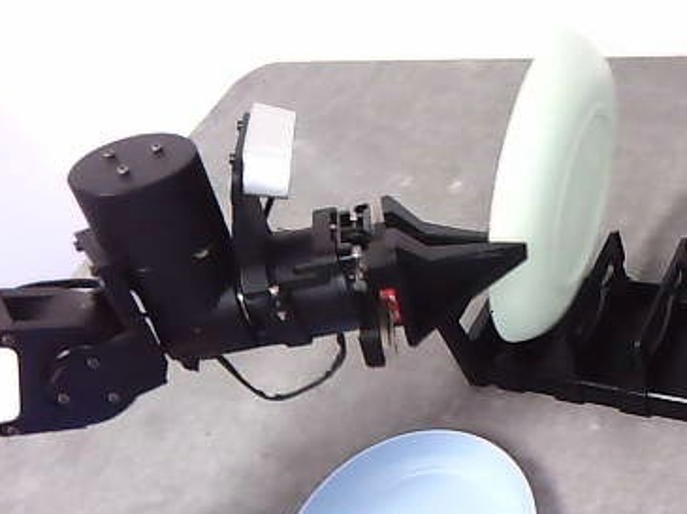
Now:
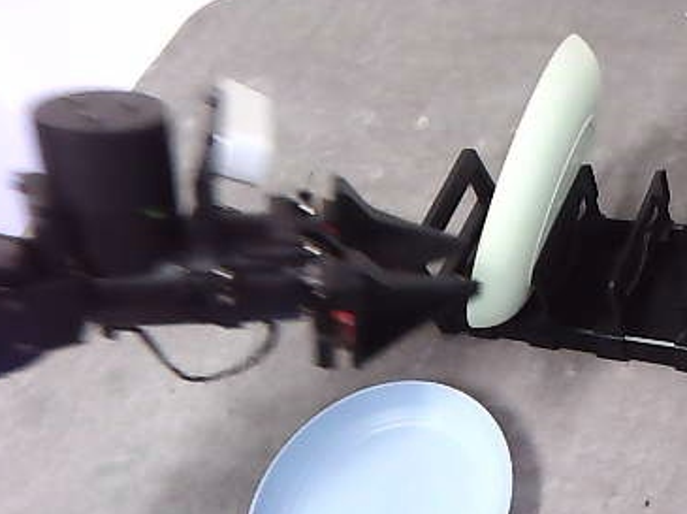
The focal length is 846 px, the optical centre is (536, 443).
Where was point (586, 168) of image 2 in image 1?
[614, 235]
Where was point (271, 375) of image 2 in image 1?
[305, 420]
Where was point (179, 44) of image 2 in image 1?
[226, 106]
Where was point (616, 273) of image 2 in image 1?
[641, 333]
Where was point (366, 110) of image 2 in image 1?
[403, 173]
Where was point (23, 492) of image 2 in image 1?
out of view
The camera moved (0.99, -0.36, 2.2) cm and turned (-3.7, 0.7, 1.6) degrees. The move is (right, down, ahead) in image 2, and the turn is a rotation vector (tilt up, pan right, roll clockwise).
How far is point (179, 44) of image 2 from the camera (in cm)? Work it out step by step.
Same point in image 1: (226, 106)
Lens distortion: small
Corrected for the turn = (226, 106) rotated by (3.7, -0.7, -1.6) degrees = (195, 49)
Shift in x = 195 - 179 = 16 px
Pixels from centre = 195 - 536 = -341 px
Depth = (focal length * move right - pixels from centre * move ahead) / shift = (846 * 0.99 - (-341) * 2.2) / 16 = (837.54 - (-750.2)) / 16 = 1587.74 / 16 = 99.2 cm
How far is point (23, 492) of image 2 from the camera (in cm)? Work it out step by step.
Same point in image 1: out of view, so can't triangulate
Estimated depth ~ 72.4 cm
